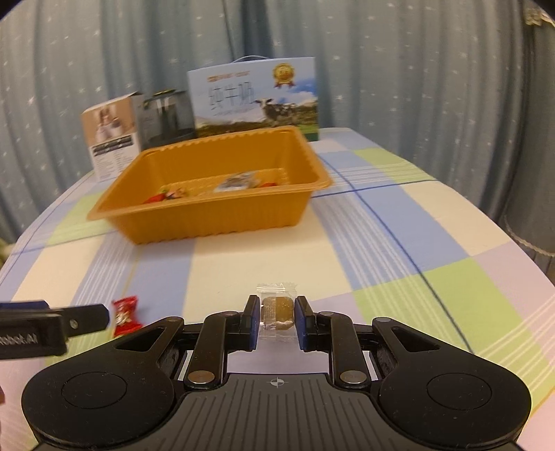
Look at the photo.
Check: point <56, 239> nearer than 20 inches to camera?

yes

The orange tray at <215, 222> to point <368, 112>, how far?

Just about 27.8 inches.

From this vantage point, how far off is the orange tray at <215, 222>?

It's 10.8 inches away.

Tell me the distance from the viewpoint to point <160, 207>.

It's 9.3 inches away.

